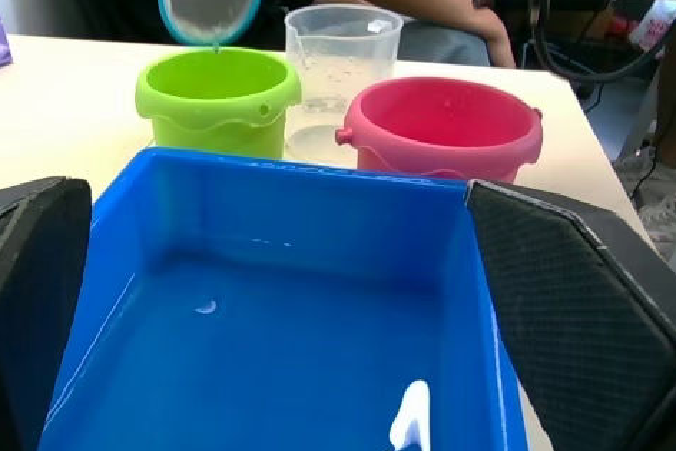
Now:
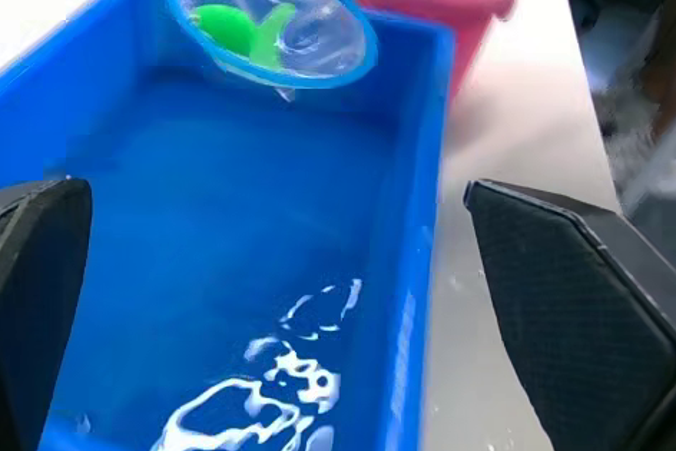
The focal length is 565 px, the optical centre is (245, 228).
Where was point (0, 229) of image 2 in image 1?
on the gripper
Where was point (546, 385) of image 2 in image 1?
on the gripper
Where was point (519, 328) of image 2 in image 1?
on the gripper
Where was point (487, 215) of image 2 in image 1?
on the gripper
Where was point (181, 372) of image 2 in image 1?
out of view
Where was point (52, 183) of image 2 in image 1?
on the gripper
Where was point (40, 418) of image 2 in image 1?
on the gripper
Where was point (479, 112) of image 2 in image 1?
hidden
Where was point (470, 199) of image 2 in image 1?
on the gripper
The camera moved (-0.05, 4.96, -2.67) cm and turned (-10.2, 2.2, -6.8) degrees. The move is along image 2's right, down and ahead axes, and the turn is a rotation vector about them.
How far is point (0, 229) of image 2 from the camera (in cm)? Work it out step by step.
In image 1: it moves with the camera, so can't triangulate
Estimated depth ≈ 6.8 cm
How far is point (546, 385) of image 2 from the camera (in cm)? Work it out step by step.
In image 1: it moves with the camera, so can't triangulate
Estimated depth ≈ 7.6 cm
